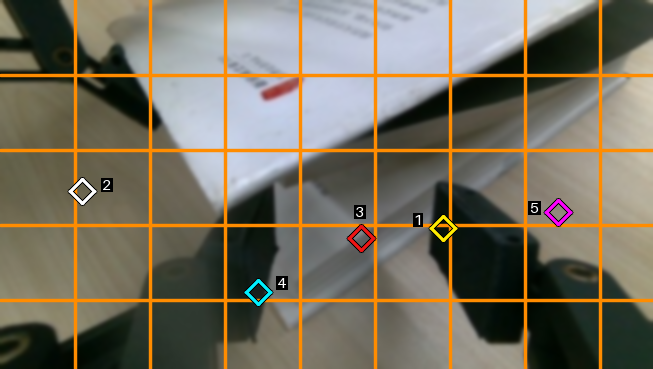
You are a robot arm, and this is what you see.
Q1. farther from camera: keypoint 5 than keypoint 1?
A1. Yes

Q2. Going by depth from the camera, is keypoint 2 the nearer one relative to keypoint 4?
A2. No

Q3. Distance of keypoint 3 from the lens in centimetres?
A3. Around 12.0 centimetres

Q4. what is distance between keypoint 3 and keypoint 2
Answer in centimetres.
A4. Around 12.6 centimetres

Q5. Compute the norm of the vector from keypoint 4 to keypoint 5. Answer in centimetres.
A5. Around 13.9 centimetres

